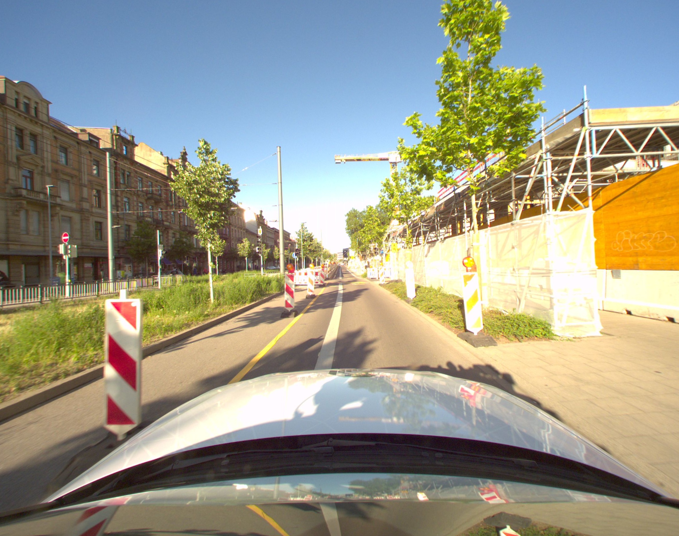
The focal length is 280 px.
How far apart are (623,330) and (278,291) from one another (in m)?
13.1

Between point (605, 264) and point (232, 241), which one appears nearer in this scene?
point (605, 264)

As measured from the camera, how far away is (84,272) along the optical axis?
33031mm

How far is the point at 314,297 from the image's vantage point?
12915mm

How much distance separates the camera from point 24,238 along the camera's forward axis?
2723 cm

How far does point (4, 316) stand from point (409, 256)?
1690cm

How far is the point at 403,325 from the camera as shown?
6.78 m

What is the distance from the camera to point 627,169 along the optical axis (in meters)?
6.06

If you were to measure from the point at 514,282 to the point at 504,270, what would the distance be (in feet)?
1.59

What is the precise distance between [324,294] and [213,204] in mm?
6531

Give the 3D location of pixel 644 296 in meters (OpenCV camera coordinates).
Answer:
(6.53, 0.60, 5.84)

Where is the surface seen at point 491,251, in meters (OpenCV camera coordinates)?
(3.94, -0.44, 7.17)

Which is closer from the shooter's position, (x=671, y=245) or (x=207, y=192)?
(x=671, y=245)

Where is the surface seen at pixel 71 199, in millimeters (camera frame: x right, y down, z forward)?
(-29594, -7433, 31874)

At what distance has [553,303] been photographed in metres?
5.04

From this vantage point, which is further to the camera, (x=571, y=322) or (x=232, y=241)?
(x=232, y=241)

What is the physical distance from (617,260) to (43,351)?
460 inches

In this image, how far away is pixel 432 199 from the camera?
15070 millimetres

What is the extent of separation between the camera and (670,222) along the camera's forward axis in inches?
208

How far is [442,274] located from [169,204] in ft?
169

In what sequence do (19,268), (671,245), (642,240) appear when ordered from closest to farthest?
(671,245) < (642,240) < (19,268)

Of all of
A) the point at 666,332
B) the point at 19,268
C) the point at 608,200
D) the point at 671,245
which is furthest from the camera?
the point at 19,268

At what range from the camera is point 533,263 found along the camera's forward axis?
5596 mm
